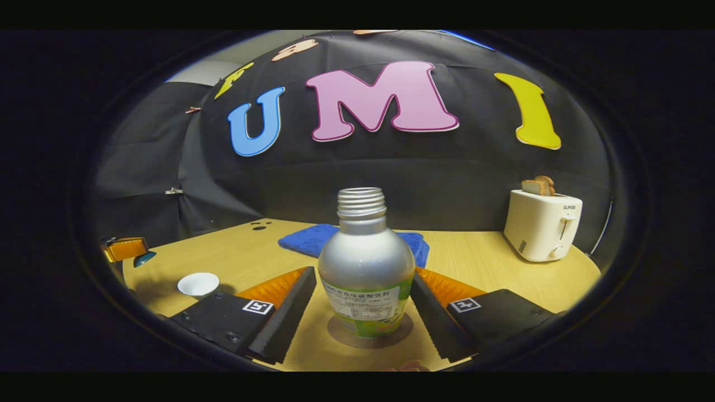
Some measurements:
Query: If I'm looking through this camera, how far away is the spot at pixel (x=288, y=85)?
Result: Roughly 0.402 m.
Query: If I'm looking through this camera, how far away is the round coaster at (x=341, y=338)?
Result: Roughly 0.152 m.
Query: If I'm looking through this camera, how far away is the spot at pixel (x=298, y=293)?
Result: Roughly 0.107 m.
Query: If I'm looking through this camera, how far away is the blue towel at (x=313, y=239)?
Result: Roughly 0.428 m.
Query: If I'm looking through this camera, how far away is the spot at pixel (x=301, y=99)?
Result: Roughly 0.425 m.
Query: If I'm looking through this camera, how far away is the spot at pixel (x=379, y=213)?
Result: Roughly 0.112 m.
